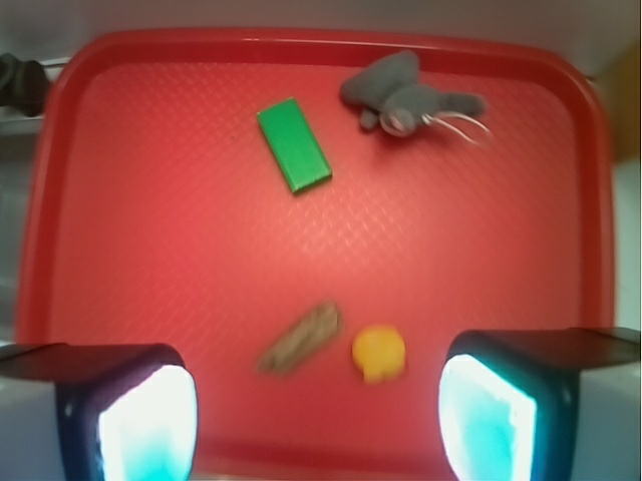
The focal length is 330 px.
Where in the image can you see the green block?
(293, 145)

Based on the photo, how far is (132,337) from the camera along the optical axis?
0.225 metres

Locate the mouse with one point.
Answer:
[404,94]
